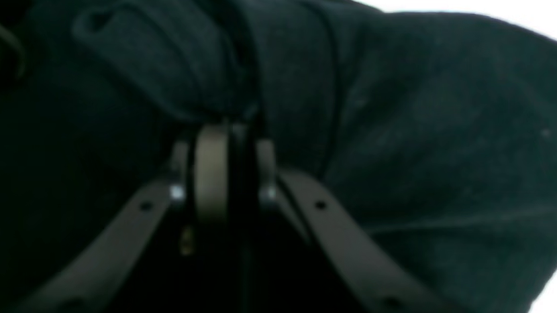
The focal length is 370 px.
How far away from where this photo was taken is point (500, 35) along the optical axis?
0.154 meters

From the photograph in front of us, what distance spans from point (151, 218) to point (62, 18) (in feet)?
0.407

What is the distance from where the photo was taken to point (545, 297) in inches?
6.63

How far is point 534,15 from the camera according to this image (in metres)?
0.199

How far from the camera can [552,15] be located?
201 mm

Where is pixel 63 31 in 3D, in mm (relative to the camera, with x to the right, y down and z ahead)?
(-93, -54, 150)

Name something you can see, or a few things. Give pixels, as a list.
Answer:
- t-shirt [441,163]

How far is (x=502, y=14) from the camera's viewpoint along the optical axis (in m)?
0.198

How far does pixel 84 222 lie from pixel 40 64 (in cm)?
7.1

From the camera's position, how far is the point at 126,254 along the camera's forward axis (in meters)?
0.066

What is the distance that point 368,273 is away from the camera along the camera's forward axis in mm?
65

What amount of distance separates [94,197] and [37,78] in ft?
0.188

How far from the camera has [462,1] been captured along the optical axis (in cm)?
19.7

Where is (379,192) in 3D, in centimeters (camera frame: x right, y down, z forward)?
(3.4, 1.2, 13.3)
